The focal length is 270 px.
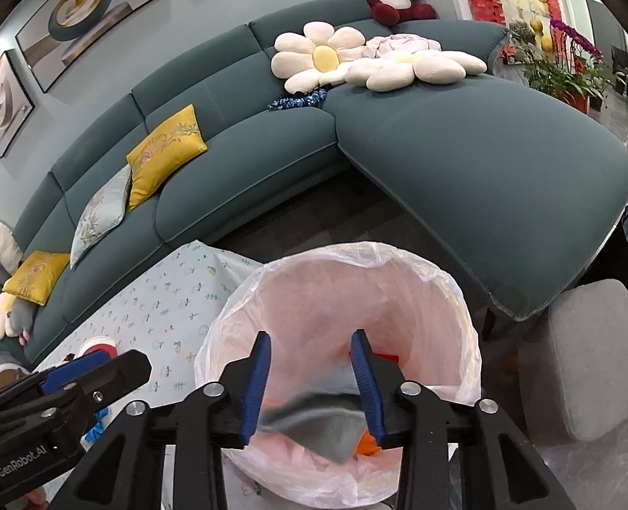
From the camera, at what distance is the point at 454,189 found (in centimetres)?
40.5

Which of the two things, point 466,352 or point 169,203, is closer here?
point 466,352

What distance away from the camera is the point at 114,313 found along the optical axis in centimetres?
43.2

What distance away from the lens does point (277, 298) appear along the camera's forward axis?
0.309m

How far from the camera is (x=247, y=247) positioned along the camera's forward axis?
1.134 meters

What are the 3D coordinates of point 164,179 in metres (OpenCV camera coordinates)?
(-0.595, -0.311, 0.918)

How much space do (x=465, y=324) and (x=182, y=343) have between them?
0.332 meters

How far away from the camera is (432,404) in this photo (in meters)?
0.066

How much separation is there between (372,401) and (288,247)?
38.71 inches

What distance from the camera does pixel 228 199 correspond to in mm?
813

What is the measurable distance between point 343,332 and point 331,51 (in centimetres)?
130.0

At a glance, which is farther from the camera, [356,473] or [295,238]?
[295,238]

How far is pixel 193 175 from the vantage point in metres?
0.833

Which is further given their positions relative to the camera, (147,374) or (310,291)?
(310,291)

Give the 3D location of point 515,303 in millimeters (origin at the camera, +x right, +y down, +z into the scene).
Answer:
(302, 67, 311)

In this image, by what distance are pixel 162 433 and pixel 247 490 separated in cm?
19.5

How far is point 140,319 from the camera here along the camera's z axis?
0.382 metres
